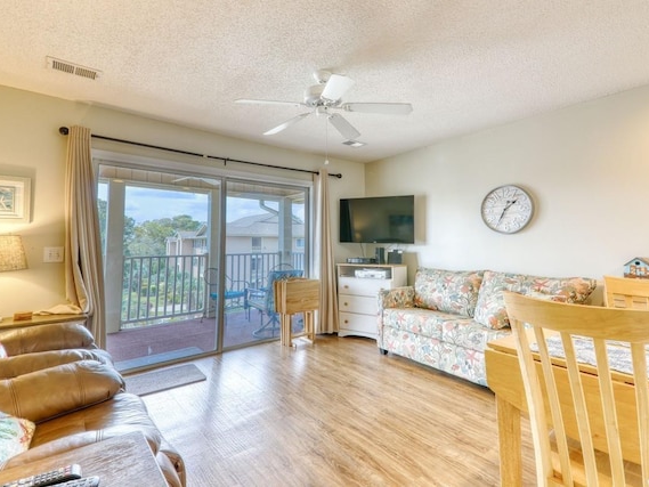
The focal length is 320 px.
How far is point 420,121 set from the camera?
10.6 ft

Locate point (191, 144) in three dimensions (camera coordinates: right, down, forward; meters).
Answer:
(-1.41, -1.05, 3.35)

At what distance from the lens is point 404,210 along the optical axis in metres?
4.09

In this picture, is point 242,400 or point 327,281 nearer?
point 242,400

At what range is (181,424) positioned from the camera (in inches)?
84.2

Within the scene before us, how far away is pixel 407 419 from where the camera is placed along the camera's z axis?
7.28ft

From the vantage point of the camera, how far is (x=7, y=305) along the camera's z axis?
96.3 inches

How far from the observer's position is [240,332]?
383cm

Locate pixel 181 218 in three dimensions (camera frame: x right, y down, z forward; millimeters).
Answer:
(-1505, -264, 3345)

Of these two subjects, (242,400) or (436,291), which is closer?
(242,400)

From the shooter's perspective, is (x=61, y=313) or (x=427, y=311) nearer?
(x=61, y=313)

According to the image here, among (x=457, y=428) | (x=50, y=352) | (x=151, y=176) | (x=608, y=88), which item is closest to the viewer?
(x=50, y=352)

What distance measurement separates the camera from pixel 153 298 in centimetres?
327

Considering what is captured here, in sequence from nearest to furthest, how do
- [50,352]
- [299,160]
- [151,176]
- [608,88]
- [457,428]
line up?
[50,352] → [457,428] → [608,88] → [151,176] → [299,160]

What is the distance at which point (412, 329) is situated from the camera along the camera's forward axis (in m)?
3.17

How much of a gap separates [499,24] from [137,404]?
2.73 m

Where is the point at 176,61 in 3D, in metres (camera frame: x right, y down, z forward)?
(-0.99, -1.22, 2.12)

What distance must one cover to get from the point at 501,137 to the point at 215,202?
3155 millimetres

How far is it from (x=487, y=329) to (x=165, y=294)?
10.2 ft

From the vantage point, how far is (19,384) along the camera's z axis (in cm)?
129

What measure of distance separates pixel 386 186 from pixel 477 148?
135 centimetres

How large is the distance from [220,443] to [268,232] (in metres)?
2.45

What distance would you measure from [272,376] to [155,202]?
2.06 meters
